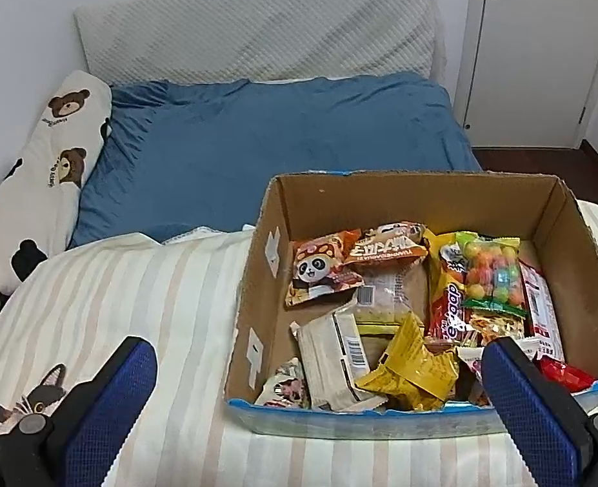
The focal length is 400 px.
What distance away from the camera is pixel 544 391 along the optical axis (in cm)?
7.7

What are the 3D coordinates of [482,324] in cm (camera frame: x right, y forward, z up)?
(17.9, 35.6, -8.2)

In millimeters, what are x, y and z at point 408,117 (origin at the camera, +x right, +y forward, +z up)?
(371, 1260, 426)

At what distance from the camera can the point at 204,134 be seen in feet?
4.212

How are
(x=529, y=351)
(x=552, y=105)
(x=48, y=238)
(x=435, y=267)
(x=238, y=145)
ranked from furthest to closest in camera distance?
(x=552, y=105) → (x=238, y=145) → (x=48, y=238) → (x=435, y=267) → (x=529, y=351)

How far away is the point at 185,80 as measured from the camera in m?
1.522

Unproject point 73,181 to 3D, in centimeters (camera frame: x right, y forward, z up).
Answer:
(-69.0, 105.7, 17.9)

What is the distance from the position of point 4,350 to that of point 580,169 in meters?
2.443

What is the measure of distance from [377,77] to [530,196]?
1214 mm

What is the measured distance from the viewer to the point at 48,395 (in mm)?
356

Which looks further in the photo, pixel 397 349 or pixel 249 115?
pixel 249 115

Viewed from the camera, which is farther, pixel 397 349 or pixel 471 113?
pixel 471 113

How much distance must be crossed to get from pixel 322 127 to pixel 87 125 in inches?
31.78

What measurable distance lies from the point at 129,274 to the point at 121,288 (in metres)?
0.020

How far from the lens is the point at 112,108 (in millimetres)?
1393

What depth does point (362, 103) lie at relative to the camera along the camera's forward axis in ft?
4.415

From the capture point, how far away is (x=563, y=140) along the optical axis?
6.184 feet

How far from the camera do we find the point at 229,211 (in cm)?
104.7

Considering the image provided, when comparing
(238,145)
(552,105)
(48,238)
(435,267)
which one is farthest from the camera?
(552,105)

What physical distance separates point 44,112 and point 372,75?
1.274 meters

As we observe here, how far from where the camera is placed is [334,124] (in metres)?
1.274

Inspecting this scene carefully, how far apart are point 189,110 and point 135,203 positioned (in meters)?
0.487

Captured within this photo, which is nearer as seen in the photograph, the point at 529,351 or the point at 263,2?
the point at 529,351
